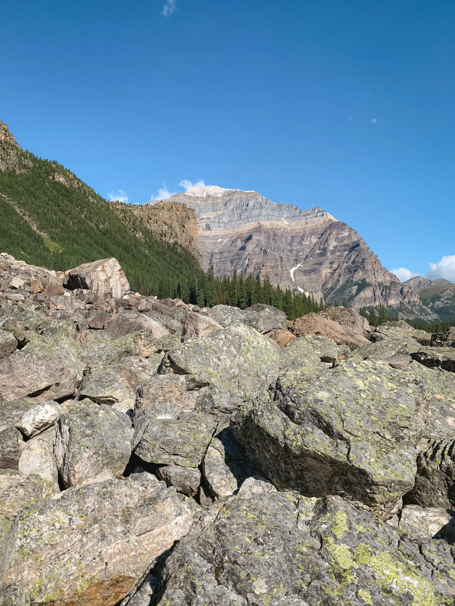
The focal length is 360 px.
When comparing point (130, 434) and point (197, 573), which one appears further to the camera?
point (130, 434)

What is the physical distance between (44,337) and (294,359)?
10168 mm

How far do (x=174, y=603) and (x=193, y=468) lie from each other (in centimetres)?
376

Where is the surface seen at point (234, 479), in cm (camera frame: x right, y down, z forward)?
(16, 390, 789)

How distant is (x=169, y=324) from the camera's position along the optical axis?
961 inches

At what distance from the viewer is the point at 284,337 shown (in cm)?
2070

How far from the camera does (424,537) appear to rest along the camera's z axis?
17.4ft

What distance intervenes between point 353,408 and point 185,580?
436 centimetres

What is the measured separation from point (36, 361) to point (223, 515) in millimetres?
9753

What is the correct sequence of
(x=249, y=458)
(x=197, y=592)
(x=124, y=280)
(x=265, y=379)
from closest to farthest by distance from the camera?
(x=197, y=592)
(x=249, y=458)
(x=265, y=379)
(x=124, y=280)

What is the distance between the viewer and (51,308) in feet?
93.8

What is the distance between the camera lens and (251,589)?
181 inches

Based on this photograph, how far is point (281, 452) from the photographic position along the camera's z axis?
23.5 ft

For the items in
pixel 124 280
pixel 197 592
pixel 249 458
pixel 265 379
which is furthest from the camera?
pixel 124 280

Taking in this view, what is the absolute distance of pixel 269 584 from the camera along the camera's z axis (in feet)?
15.3

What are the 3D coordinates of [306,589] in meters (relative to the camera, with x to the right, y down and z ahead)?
(1.01, 3.65, 4.56)

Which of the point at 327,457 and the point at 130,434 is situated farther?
the point at 130,434

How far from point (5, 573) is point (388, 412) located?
7286mm

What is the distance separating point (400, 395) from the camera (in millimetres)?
7914

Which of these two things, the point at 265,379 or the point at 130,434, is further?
the point at 265,379

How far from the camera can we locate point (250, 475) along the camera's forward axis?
26.0ft

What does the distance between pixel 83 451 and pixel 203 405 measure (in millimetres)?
3790

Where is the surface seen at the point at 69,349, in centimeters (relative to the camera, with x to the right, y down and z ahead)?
(-654, 194, 1476)
